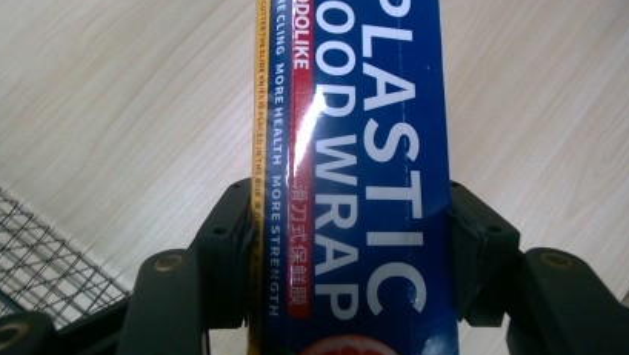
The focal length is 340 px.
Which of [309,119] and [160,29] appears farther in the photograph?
[160,29]

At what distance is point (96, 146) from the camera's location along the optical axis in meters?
0.219

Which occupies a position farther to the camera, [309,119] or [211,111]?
[211,111]

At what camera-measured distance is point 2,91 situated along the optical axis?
0.213m

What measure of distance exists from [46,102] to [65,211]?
0.240 feet

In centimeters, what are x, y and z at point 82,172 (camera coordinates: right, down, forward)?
(-15.3, -0.3, 21.7)

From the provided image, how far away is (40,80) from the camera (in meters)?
0.217

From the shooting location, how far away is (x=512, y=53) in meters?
0.253

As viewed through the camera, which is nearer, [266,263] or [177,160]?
[266,263]

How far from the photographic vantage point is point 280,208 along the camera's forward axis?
81 mm

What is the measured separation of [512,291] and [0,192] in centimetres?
28.2

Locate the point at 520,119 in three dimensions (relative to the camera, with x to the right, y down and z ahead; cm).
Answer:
(15.5, -4.4, 25.1)

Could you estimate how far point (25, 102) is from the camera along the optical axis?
21.5 centimetres

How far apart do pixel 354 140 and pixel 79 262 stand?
220 mm

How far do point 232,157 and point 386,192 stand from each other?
0.165 m

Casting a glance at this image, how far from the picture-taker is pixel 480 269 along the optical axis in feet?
0.240

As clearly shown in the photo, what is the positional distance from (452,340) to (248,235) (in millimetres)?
54

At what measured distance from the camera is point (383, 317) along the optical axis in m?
0.077

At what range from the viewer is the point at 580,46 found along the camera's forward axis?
25.9cm

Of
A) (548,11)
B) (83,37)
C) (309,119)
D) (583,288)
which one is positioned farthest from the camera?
(548,11)

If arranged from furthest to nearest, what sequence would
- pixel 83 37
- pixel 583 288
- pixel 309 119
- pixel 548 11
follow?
pixel 548 11 → pixel 83 37 → pixel 309 119 → pixel 583 288

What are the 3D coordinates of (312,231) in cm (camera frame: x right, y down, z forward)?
(0.0, 1.3, 7.9)

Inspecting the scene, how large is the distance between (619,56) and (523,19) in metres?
0.082
